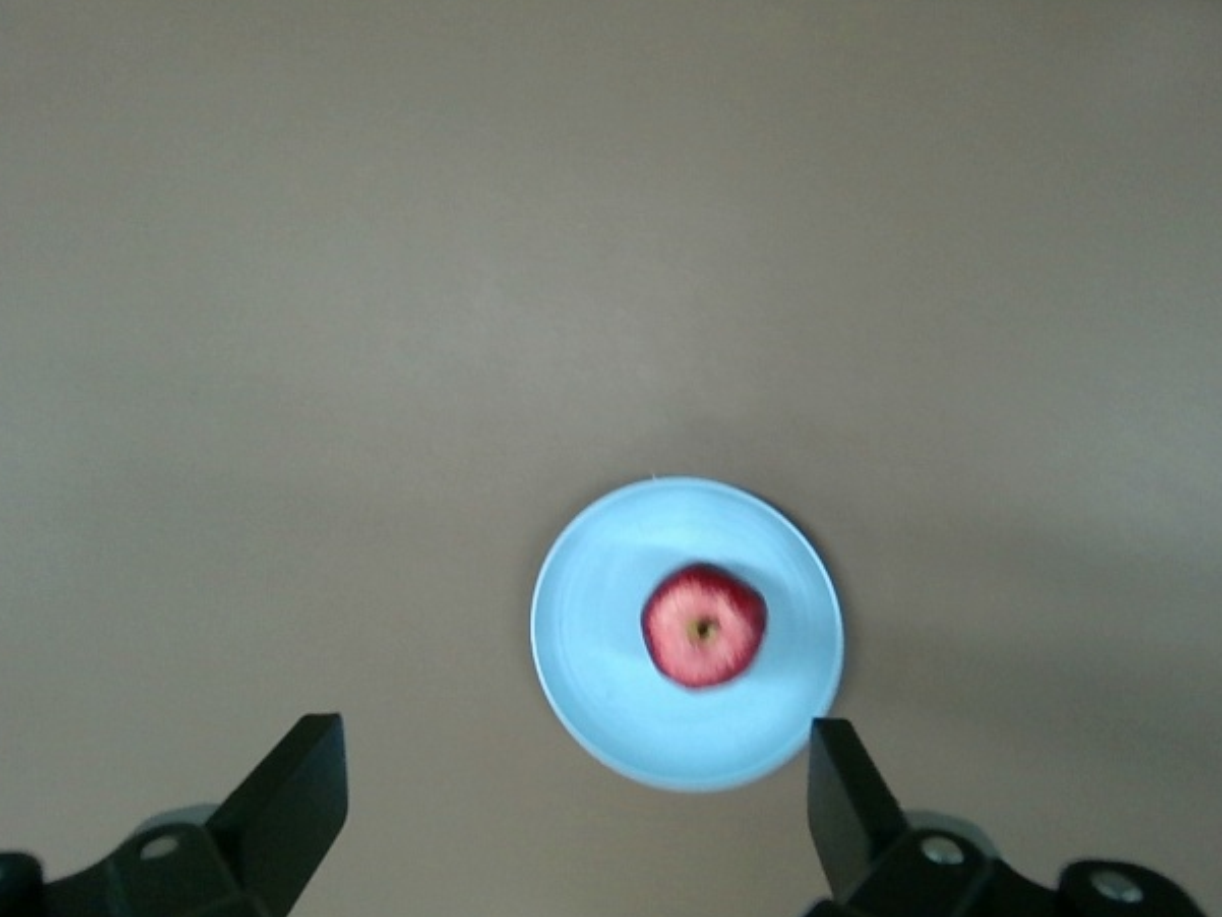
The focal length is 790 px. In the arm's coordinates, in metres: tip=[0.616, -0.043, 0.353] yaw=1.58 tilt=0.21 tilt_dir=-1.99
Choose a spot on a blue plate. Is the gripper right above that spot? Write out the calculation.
Blue plate: pixel (671, 737)
Spot straight below the gripper: (706, 573)
Error right in the image ≈ -0.030 m
Error up in the image ≈ -0.118 m
Image right, in the arm's axes = (cos(yaw), sin(yaw)) = (cos(1.58), sin(1.58)) = (-0.009, 1.000)
Image up, in the arm's axes = (-sin(yaw), cos(yaw)) = (-1.000, -0.009)
Move = error right × image right + error up × image up = -0.030 × (-0.009, 1.000) + (-0.118) × (-1.000, -0.009) = (0.118, -0.029) m
Goal = tip + move = (0.616, -0.043) + (0.118, -0.029) = (0.734, -0.072) m
Distance to move = √(0.118² + (-0.029)²) = 0.122 m
Lined up (within 0.02 m)? 0.122 ≥ 0.02, so no
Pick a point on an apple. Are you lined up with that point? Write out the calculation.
Apple: pixel (704, 619)
Spot straight below the gripper: (706, 573)
Error right in the image ≈ 0.000 m
Error up in the image ≈ -0.025 m
Image right, in the arm's axes = (cos(yaw), sin(yaw)) = (cos(1.58), sin(1.58)) = (-0.009, 1.000)
Image up, in the arm's axes = (-sin(yaw), cos(yaw)) = (-1.000, -0.009)
Move = error right × image right + error up × image up = 0.000 × (-0.009, 1.000) + (-0.025) × (-1.000, -0.009) = (0.025, 0.000) m
Goal = tip + move = (0.616, -0.043) + (0.025, 0.000) = (0.641, -0.043) m
Distance to move = √(0.025² + 0.000²) = 0.025 m
Lined up (within 0.02 m)? 0.025 ≥ 0.02, so no
